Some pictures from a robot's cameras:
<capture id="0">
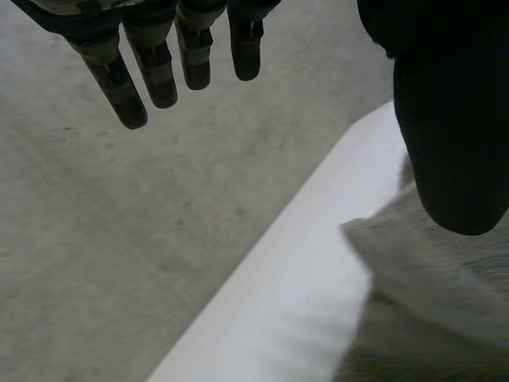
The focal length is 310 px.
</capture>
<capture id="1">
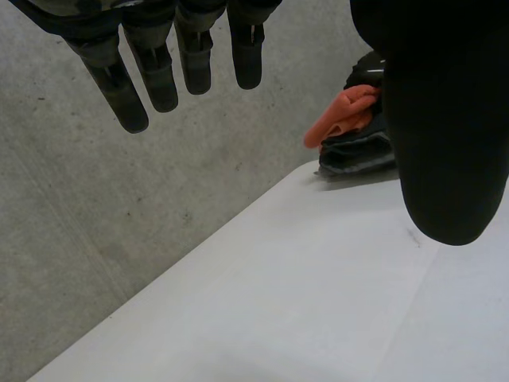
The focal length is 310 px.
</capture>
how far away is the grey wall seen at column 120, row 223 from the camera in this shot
~65.7 cm
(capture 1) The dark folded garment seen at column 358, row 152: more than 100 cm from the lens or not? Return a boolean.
False
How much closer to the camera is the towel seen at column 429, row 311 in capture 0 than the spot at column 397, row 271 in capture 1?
11.8 cm
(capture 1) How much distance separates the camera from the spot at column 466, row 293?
~27.8 cm
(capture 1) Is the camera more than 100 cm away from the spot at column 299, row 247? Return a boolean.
False
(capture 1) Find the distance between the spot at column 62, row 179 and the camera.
~59.8 cm
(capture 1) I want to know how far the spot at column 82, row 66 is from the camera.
~63.9 cm
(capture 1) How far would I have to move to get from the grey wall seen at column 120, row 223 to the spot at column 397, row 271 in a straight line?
~54.2 cm
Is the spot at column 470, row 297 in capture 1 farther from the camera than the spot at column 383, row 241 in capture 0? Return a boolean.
False
